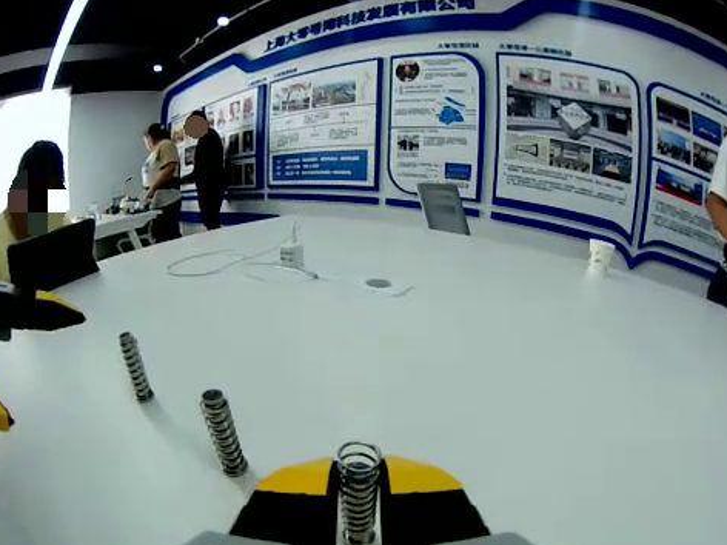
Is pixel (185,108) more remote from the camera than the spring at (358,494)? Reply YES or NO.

YES

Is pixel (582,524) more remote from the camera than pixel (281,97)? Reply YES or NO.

NO

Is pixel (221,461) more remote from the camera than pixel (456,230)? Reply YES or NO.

NO

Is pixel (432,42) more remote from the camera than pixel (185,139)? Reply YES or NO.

NO

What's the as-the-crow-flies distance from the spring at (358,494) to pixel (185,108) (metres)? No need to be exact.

Approximately 4.6 metres

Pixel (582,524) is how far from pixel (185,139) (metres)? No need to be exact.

Approximately 4.6 metres

